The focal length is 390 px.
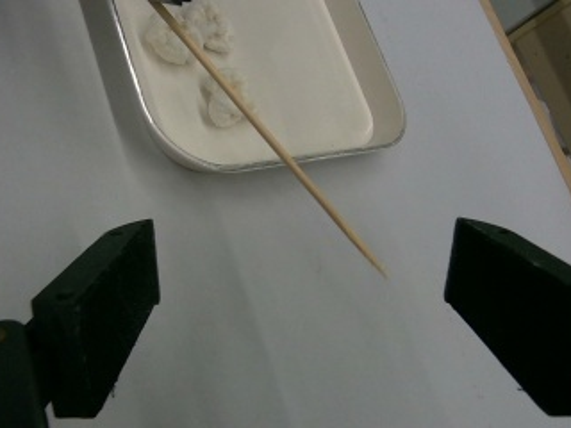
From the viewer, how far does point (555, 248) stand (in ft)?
1.047

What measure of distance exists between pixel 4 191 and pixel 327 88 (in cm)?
16.4

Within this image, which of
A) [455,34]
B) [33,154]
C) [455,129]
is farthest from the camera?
[455,34]

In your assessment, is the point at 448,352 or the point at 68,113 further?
the point at 448,352

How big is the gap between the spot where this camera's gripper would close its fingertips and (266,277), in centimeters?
5.3

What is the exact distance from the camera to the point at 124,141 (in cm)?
14.5

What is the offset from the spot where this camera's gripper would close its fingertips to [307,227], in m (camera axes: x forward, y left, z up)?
(0.070, -0.007, 0.002)

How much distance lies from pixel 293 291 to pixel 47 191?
101mm

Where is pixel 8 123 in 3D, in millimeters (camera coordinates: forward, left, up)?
(124, 92, 30)

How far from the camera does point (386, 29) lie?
0.279 m

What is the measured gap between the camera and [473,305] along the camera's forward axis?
89 mm

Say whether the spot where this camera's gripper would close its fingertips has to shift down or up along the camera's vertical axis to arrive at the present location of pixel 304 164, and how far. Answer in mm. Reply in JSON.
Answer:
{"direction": "up", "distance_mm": 33}

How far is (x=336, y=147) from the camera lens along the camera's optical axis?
0.206 metres

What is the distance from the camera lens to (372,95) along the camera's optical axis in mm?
230

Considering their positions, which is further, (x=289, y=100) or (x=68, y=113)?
(x=289, y=100)

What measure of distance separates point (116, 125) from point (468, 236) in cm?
12.6

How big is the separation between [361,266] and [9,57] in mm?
169

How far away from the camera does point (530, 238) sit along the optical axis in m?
0.300

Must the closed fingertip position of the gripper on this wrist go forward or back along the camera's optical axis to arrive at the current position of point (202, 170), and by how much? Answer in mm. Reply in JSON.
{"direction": "forward", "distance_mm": 38}

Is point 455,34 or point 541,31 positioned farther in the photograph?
point 541,31

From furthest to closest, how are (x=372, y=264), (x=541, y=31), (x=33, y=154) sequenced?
(x=541, y=31)
(x=372, y=264)
(x=33, y=154)

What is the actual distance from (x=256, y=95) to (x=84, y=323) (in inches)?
5.88

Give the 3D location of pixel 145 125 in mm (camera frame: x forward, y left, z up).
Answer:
(153, 56, 35)

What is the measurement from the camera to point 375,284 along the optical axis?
195 mm

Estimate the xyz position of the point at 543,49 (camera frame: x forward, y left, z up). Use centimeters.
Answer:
(135.4, -87.7, 56.3)

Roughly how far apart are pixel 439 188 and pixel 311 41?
0.398ft

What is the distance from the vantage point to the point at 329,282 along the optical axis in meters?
0.179
